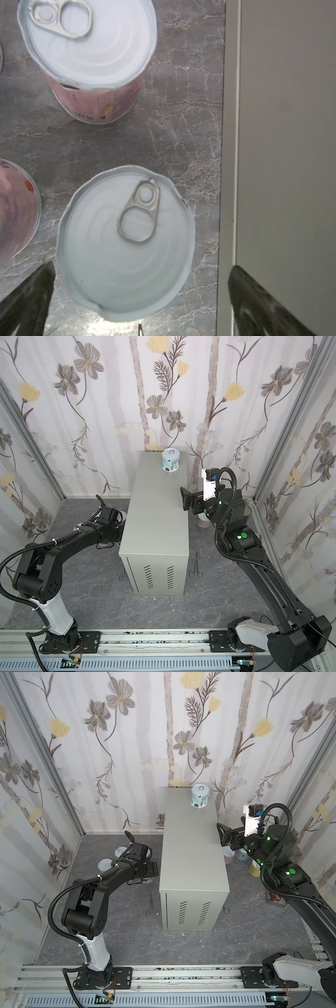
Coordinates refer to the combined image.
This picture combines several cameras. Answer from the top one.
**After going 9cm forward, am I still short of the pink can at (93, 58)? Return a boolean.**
false

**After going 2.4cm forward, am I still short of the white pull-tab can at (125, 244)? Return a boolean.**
false

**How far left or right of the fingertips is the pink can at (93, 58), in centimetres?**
left by 2.5cm

